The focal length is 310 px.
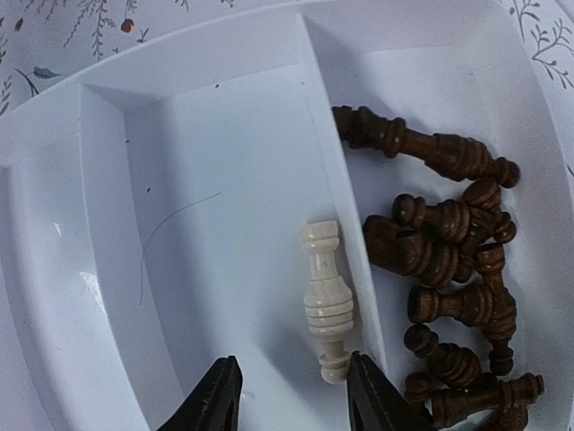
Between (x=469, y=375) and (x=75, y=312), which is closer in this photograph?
(x=469, y=375)

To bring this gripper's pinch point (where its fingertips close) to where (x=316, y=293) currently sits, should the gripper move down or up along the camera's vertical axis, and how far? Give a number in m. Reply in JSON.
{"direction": "up", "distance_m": 0.025}

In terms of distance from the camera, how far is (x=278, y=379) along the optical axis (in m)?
0.108

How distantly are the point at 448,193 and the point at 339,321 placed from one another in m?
0.064

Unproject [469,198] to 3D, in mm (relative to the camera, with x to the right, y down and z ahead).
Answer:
(67, -5, 100)

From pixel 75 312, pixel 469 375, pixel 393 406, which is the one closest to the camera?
pixel 393 406

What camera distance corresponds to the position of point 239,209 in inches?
4.40

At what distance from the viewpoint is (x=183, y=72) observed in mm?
104

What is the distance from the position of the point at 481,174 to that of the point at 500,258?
0.032 meters

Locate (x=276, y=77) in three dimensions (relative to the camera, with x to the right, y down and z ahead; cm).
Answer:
(-0.5, -5.4, 11.4)

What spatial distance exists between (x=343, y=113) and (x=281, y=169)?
0.099ft

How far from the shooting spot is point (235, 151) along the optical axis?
0.370 feet

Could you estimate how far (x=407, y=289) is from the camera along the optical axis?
4.25 inches

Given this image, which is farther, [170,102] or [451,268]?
[170,102]

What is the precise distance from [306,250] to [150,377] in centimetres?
7.2

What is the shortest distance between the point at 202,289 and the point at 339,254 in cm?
5.3

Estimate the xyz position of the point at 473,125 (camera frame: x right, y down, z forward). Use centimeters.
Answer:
(7.9, -3.8, 11.1)

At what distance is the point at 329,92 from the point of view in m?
0.112

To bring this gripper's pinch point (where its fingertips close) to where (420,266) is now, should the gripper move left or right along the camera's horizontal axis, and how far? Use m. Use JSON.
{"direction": "right", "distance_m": 0.043}

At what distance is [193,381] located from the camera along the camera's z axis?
0.109m

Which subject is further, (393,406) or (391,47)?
(391,47)

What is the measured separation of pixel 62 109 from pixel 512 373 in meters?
0.231

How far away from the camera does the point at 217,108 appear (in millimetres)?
114

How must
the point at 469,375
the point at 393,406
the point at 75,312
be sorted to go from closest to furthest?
the point at 393,406 < the point at 469,375 < the point at 75,312

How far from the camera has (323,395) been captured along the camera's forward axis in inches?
4.21

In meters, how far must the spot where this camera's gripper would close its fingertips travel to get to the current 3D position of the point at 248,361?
0.023

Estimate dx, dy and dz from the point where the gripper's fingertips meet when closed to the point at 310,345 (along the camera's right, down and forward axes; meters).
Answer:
(0.007, -0.003, 0.015)
